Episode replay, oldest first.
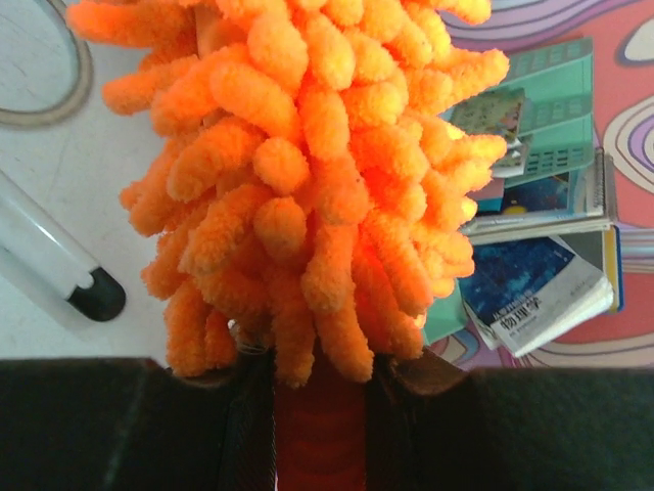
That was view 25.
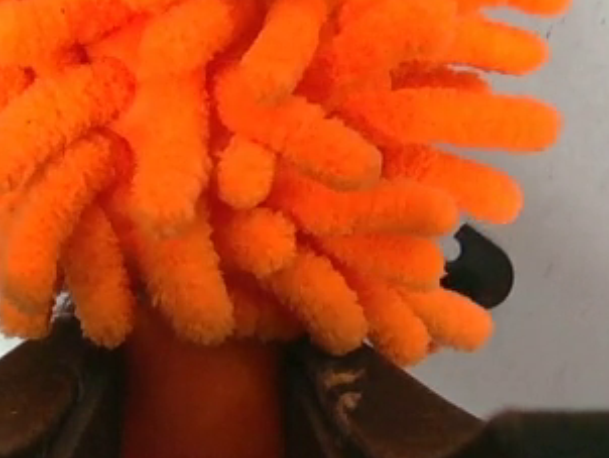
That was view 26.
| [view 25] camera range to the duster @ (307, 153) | 3.3 inches |
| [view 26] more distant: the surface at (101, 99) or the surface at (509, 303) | The surface at (509, 303) |
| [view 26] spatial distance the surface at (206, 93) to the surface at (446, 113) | 1.2 inches |
